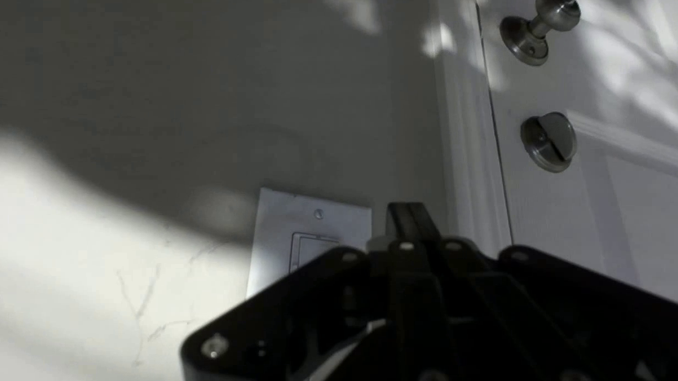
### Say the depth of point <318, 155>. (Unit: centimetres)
~29.3 cm

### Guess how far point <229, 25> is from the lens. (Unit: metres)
~0.311 m

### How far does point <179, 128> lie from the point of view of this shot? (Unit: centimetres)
~26.2 cm

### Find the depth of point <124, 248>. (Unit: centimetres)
~22.3 cm

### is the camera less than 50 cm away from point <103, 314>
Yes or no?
Yes

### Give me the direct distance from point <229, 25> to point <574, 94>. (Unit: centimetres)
~38.6 cm

